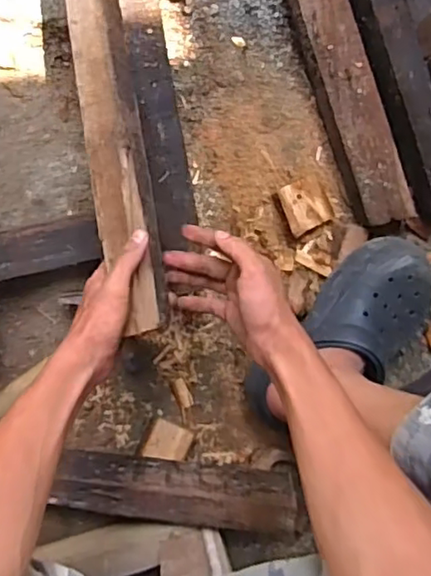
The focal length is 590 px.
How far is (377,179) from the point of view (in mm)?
742

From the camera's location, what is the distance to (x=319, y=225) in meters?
0.76

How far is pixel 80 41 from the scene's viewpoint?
0.54 m

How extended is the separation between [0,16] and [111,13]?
0.694 feet

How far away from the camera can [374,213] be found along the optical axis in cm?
75.1

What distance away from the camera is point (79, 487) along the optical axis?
2.422ft

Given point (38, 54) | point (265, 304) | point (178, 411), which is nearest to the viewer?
point (265, 304)

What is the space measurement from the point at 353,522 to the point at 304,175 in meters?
0.44

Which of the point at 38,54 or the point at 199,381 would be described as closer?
the point at 38,54

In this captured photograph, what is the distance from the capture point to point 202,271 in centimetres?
58.8

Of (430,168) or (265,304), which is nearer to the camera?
(265,304)

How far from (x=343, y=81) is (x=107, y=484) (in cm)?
56.0

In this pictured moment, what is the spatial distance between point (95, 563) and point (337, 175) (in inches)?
21.62

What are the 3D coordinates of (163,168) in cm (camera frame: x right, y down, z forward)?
(-6.1, -14.1, 67.7)

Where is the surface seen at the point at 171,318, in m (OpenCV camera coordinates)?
(-0.057, 0.034, 0.765)

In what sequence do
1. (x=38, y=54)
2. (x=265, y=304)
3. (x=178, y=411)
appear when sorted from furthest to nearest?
(x=178, y=411) → (x=38, y=54) → (x=265, y=304)

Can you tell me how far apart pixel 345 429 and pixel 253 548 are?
1.359ft

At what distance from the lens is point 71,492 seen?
0.74m

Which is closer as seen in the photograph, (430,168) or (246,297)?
(246,297)

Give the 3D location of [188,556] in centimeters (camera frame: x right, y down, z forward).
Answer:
(-3.5, 28.9, 72.4)

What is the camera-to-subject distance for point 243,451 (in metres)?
0.81

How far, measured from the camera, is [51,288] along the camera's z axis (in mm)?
738

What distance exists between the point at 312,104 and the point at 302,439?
45.7cm
